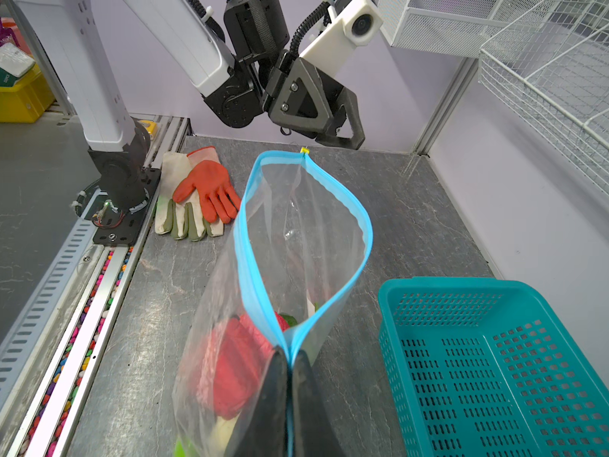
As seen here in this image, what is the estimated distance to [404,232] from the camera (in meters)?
0.595

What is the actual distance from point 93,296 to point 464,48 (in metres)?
0.777

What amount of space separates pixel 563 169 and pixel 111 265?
2.690 feet

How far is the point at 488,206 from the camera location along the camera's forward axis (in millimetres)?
629

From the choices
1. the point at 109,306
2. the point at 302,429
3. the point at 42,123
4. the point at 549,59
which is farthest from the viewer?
the point at 42,123

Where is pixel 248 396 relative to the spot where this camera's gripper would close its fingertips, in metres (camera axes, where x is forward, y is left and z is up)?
(0.082, 0.031, -0.060)

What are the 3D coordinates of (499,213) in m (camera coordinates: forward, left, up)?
(0.603, -0.430, 0.031)

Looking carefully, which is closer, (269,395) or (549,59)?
(269,395)

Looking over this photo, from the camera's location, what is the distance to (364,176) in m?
0.693

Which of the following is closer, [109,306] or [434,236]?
[109,306]

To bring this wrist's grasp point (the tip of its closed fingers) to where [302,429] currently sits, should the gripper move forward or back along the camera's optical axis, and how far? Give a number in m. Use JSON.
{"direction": "back", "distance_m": 0.033}

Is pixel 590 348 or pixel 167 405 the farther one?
pixel 590 348

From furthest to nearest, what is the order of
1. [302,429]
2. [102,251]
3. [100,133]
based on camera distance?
1. [102,251]
2. [100,133]
3. [302,429]

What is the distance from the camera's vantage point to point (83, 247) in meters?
0.436

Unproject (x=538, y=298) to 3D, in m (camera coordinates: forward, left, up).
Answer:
(0.412, -0.346, -0.097)

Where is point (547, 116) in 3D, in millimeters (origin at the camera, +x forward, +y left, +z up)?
(367, -327, 142)

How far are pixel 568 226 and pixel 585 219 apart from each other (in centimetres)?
2.6

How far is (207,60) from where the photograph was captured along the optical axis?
0.304 meters

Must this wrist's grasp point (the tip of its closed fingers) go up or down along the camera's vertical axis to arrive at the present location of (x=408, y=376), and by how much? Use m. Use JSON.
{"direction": "down", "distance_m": 0.112}

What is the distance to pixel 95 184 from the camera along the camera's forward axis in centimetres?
50.7

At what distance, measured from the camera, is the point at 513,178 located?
0.577m

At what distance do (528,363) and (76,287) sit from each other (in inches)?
27.93

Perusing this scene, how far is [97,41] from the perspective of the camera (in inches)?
11.91

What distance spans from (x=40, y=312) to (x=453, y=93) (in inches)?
38.77

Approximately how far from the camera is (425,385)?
40.7 centimetres

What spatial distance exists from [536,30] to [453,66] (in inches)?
8.06

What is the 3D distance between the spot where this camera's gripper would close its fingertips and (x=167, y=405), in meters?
0.340
